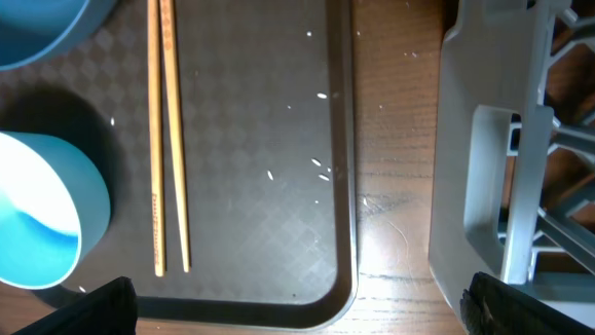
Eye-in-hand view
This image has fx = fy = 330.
Input: Figure out whether the light-blue bowl at 23,30 lies left or right of the hand.
[A] right [B] left
Output: B
Input: Which vertical adjustment, up or down in the camera picture, aims the jaws straight at the light-blue bowl at 23,30?
[A] up [B] down
Output: A
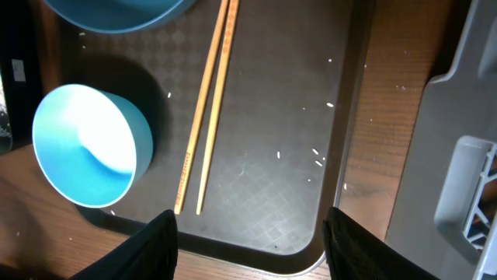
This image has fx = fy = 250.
Input: Figure out whether the light-blue bowl at 94,145 lies left or right of the hand.
[A] left [B] right
Output: A
